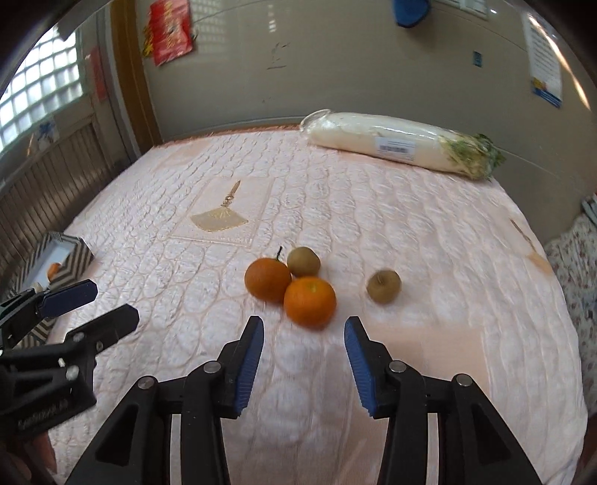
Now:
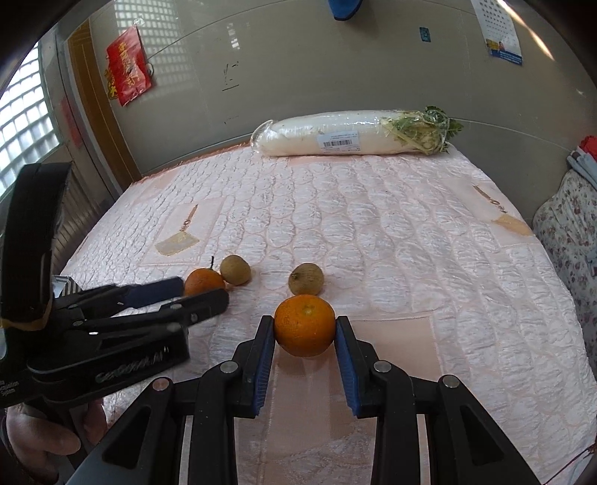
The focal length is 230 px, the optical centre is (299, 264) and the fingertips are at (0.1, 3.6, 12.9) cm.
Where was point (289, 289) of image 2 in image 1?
[365, 292]
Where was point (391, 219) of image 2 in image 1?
[447, 237]
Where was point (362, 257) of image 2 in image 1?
[427, 269]
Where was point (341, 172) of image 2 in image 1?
[395, 179]
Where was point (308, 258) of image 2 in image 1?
[378, 262]
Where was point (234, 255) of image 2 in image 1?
[304, 247]
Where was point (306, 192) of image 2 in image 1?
[365, 192]
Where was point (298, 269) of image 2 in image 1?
[382, 274]
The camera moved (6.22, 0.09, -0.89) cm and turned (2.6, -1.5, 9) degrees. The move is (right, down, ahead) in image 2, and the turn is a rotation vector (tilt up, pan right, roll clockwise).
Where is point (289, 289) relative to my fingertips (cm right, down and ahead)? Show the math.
In image 1: (365, 292)
Lens distortion: small
Corrected for the turn = (365, 292) rotated by (-2.6, 1.5, -9) degrees = (376, 292)
Parallax in x = 376 - 289 = 87 px
Pixels from centre = 376 - 299 = 77 px
Depth = (focal length · move right - pixels from centre · move ahead) / parallax = (230 · 6.22 - 77 · (-0.89)) / 87 = (1430.6 - (-68.53)) / 87 = 1499.13 / 87 = 17.2 cm
Right of the camera = (x - centre x) · depth / focal length = (289 - 299) · 17.2 / 230 = -0.7 cm
Down from the camera = (y - centre y) · depth / focal length = (289 - 264) · 17.2 / 230 = 1.9 cm
From the fingertips = (right, down, depth) - fingertips = (-0.7, 1.9, 17.2) - (0.1, 3.6, 12.9) = (-0.8, -1.7, 4.3) cm
Between the fingers? no
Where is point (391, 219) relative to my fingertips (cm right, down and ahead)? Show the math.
In image 1: (447, 237)
Lens distortion: too large to triangulate
Depth ≈ 20.6 cm
Right of the camera ≈ 8.8 cm
Down from the camera ≈ -4.4 cm
From the fingertips = (right, down, depth) - fingertips = (8.8, -4.4, 20.6) - (0.1, 3.6, 12.9) = (8.7, -8.0, 7.7) cm
Between the fingers? no
